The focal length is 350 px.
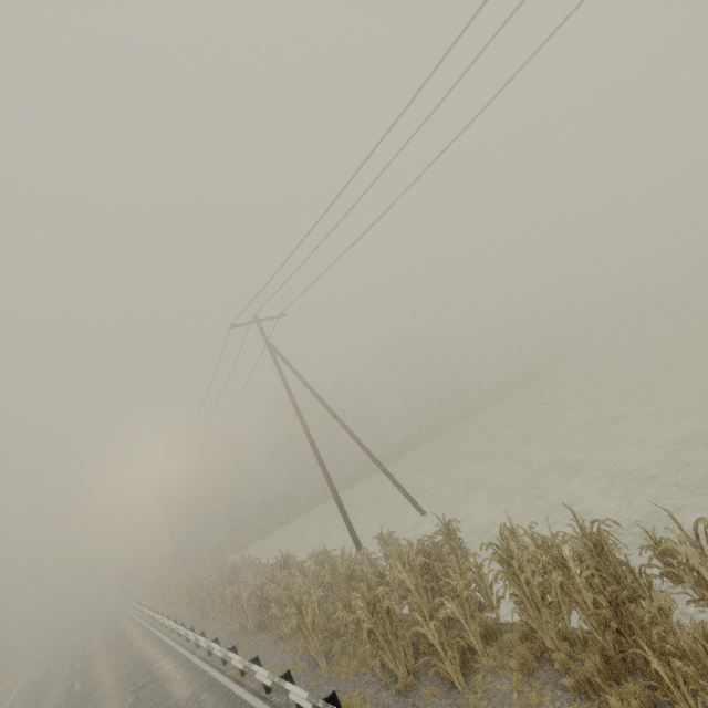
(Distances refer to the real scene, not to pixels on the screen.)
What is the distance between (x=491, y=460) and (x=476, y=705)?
17865mm

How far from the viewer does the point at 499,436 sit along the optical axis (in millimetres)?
27547

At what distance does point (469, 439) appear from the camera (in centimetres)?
3266

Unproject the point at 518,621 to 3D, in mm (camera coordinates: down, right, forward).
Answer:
(5253, 3230, 6961)

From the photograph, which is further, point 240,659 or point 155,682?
point 155,682

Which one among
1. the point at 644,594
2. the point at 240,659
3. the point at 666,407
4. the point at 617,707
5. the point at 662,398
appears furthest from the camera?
the point at 662,398

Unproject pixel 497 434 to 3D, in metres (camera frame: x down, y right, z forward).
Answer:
(6.50, 11.61, 28.69)

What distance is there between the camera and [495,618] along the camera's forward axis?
7543 mm

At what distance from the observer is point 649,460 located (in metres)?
12.1

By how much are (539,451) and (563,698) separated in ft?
51.4

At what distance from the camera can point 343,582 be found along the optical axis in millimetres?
12398

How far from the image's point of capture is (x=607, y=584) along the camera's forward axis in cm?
649

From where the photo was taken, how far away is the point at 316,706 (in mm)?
6160

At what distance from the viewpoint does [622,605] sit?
5.03 metres

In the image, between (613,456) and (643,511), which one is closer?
(643,511)

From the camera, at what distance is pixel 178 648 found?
1546cm

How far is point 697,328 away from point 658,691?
34954 millimetres

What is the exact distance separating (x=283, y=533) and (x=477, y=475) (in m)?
23.1

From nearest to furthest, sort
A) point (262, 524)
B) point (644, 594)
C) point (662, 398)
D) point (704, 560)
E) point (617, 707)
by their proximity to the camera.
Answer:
point (617, 707) < point (704, 560) < point (644, 594) < point (662, 398) < point (262, 524)

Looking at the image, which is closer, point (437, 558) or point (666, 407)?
point (437, 558)
